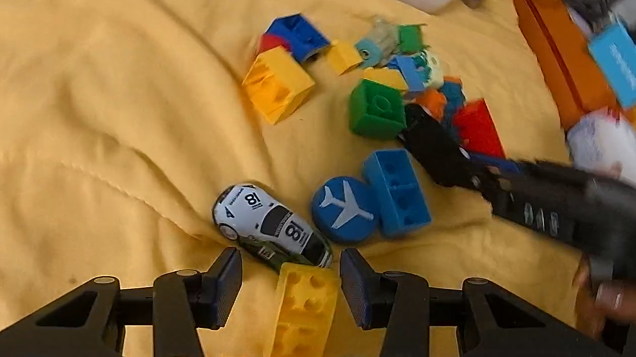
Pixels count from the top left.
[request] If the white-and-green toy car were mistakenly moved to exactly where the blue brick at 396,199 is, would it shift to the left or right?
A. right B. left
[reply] A
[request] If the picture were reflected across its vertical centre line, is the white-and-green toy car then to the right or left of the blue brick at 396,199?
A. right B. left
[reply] A
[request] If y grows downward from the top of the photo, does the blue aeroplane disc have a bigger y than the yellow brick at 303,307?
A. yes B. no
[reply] B
